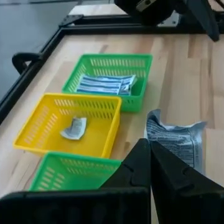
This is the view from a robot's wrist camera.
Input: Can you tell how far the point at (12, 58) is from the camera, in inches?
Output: approximately 23.2 inches
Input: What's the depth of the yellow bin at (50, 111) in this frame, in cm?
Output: approximately 42.2 centimetres
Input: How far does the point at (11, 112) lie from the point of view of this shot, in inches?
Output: approximately 20.3 inches
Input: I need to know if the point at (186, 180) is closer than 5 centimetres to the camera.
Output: no
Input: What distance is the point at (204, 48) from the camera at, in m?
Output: approximately 0.532 metres
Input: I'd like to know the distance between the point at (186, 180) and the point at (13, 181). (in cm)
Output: approximately 40.3 centimetres
